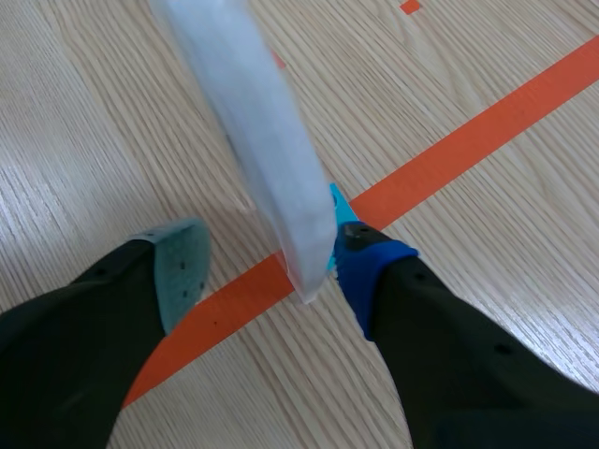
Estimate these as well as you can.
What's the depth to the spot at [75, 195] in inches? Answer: ~7.2 inches
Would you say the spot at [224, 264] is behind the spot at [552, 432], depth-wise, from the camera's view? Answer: yes
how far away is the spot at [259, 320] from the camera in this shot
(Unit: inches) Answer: ~6.4 inches
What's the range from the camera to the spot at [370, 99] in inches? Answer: ~7.4 inches
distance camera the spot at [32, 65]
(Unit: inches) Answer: ~8.1 inches
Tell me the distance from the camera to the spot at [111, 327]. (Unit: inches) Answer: ~3.7 inches
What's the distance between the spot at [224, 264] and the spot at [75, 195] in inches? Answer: ~3.4 inches
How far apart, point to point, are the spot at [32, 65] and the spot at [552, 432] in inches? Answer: ~10.8 inches
